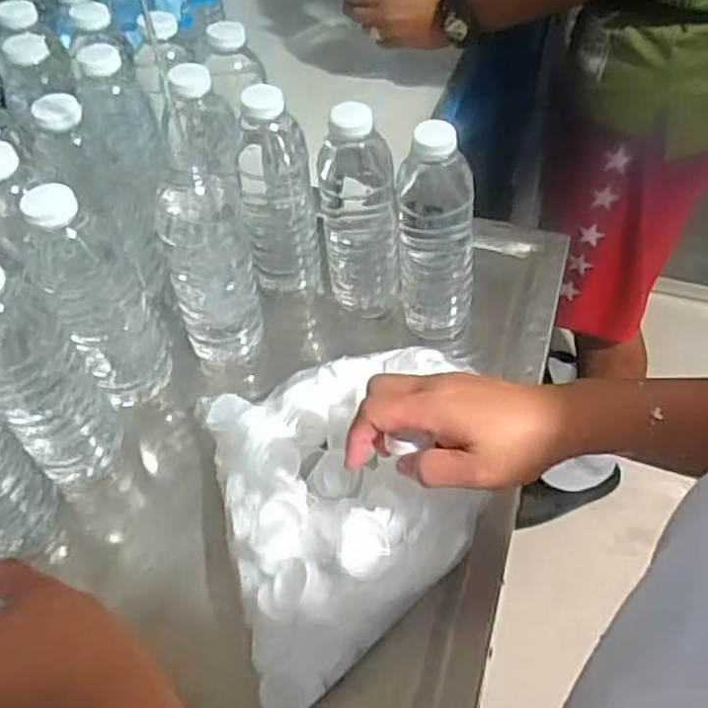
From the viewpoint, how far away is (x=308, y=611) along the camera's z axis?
45.9cm

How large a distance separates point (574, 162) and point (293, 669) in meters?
0.693

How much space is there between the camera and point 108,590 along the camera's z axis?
0.542 metres

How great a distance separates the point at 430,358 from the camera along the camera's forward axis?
53.8cm

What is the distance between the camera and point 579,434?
406 millimetres

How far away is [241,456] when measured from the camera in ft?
1.803

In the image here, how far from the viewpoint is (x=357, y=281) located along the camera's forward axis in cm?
63.6

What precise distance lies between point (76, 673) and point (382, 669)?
197mm

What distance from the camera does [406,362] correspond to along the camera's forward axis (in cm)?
54.5

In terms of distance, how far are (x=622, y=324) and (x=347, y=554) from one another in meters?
0.761

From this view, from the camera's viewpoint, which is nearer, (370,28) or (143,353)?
(143,353)

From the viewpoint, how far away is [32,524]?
56.8 cm

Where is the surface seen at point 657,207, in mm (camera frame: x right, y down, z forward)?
(414, -201, 917)

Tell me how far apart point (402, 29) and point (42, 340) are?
1.852 feet

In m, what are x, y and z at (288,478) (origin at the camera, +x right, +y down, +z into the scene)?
(-0.041, 0.084, 0.540)

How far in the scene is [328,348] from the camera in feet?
2.137

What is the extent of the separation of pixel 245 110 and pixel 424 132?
0.439 ft

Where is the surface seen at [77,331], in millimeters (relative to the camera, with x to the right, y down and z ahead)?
(-192, -21, 551)

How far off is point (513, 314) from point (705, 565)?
1.273 ft
